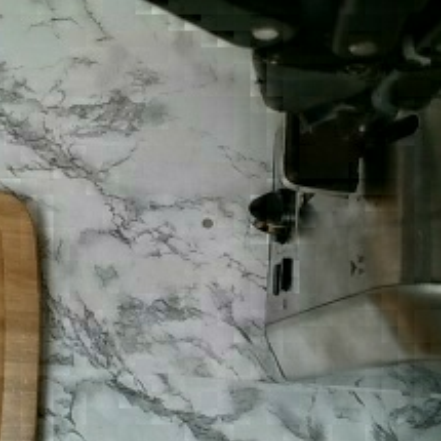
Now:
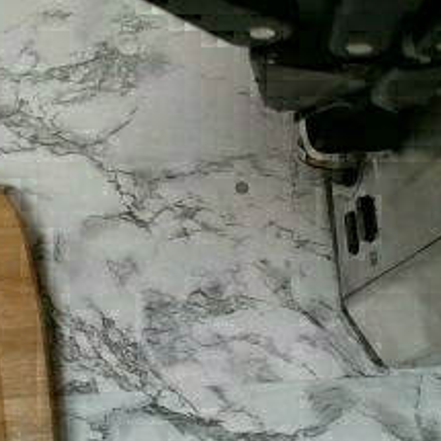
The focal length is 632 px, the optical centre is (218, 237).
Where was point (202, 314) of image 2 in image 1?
[160, 318]
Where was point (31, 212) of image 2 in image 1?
[43, 220]
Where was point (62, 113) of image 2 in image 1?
[77, 144]
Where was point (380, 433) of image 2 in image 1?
[278, 426]
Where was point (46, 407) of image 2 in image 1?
[34, 372]
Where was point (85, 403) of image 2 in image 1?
[62, 371]
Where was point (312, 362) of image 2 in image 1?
[238, 366]
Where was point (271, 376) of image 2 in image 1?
[205, 372]
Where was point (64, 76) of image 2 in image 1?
[83, 114]
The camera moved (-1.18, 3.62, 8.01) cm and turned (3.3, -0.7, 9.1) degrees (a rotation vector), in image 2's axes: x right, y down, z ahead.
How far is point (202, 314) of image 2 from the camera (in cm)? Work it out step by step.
Same point in image 1: (160, 318)
Lens distortion: small
Corrected for the turn = (160, 318) rotated by (-3.3, 0.7, -9.1) degrees = (184, 363)
Shift in y = 363 - 314 = 49 px
Pixels from centre = 363 - 237 = 126 px
Depth = (focal length · move down - pixels from centre · move ahead) / shift = (632 · 3.62 - 126 · 8.01) / 49 = (2287.84 - 1009.26) / 49 = 1278.58 / 49 = 26.1 cm
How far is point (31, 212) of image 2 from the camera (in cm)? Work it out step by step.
Same point in image 1: (43, 220)
Lens distortion: small
Corrected for the turn = (43, 220) rotated by (-3.3, 0.7, -9.1) degrees = (53, 283)
Shift in y = 283 - 212 = 71 px
Pixels from centre = 283 - 237 = 46 px
Depth = (focal length · move down - pixels from centre · move ahead) / shift = (632 · 3.62 - 46 · 8.01) / 71 = (2287.84 - 368.46) / 71 = 1919.38 / 71 = 27.0 cm
